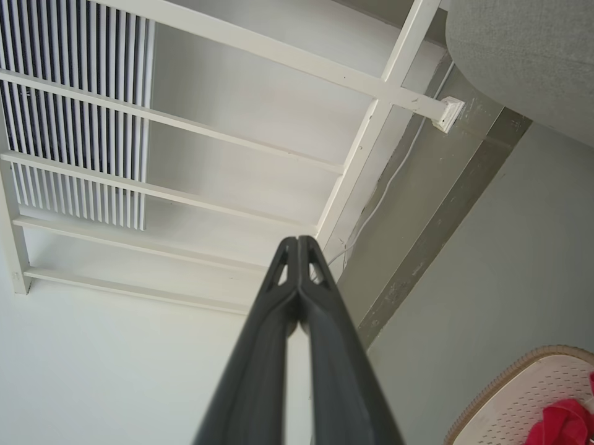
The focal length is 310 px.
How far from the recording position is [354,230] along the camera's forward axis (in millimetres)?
1065

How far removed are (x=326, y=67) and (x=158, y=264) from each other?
31.10 inches

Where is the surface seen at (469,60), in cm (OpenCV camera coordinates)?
(18.1, -17.0, 31.7)

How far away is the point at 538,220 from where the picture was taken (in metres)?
0.509

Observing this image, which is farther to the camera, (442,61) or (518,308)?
(442,61)

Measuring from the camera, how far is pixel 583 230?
438 mm

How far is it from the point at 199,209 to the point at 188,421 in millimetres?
688

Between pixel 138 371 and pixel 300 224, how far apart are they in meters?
0.688

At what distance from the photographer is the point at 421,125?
79.7 centimetres

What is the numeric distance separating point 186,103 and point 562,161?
88.2 cm

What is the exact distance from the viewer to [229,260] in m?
0.902

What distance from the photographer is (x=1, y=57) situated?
619 mm

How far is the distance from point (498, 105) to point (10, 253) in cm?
125.7

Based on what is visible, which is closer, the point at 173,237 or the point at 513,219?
the point at 513,219

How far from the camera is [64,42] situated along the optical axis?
2.075ft

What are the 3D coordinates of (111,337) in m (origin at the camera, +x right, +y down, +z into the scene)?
(-0.580, 0.362, 0.921)

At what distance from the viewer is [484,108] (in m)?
0.594

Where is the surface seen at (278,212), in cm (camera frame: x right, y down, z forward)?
(-6.7, -3.3, 108.1)

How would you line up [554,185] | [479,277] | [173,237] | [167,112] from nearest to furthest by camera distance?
1. [554,185]
2. [479,277]
3. [167,112]
4. [173,237]

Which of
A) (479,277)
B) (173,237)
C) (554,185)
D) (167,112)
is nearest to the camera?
(554,185)

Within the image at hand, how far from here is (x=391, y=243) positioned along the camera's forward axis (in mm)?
803

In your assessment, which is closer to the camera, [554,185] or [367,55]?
[554,185]

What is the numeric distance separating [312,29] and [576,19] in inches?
28.91
